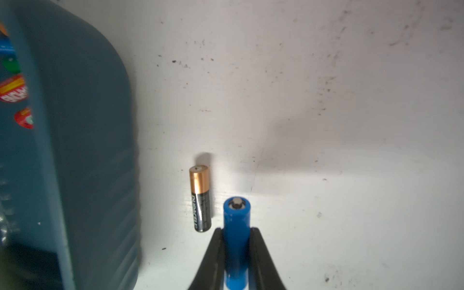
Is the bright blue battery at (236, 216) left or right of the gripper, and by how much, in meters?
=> right: 0.002 meters
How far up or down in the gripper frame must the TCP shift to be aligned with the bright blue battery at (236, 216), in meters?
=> up: 0.024 meters
